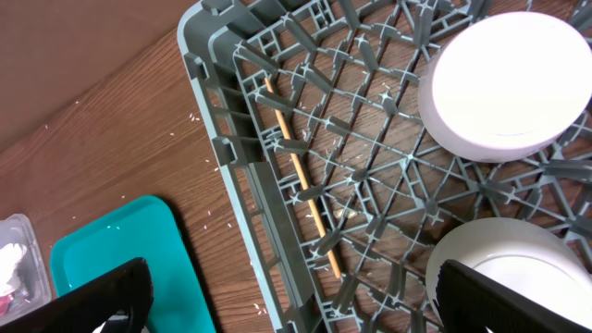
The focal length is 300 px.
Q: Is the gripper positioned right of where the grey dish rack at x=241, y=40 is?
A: Yes
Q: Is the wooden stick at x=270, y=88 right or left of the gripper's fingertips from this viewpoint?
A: left
